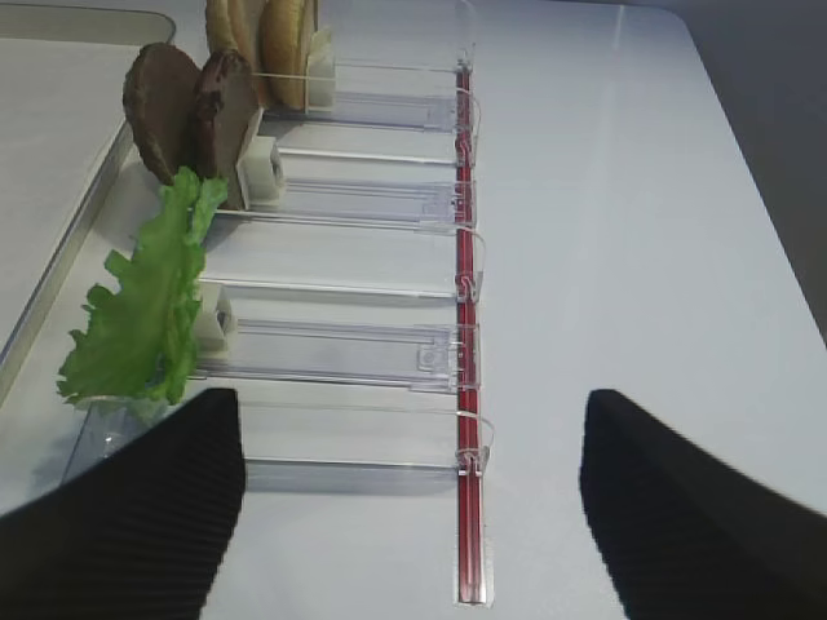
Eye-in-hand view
> Along the line the hand is pointing, how far ahead of the fingertips does the lettuce seen at column 149, row 304 lie, in inches?
5.3 in.
